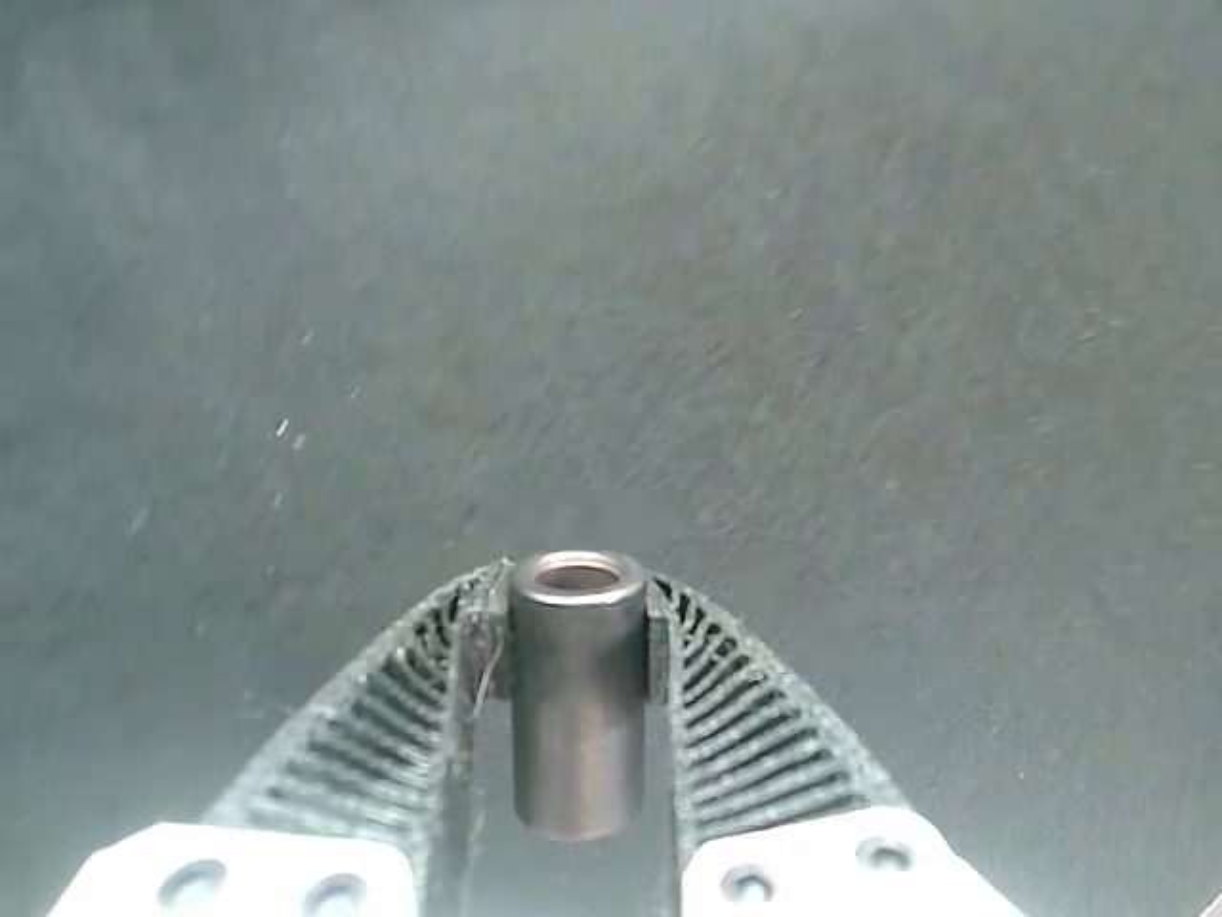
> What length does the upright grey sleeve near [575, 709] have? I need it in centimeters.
4.1 cm
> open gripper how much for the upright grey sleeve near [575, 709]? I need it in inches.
0.8 in
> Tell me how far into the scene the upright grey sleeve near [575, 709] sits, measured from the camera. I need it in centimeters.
12.0 cm
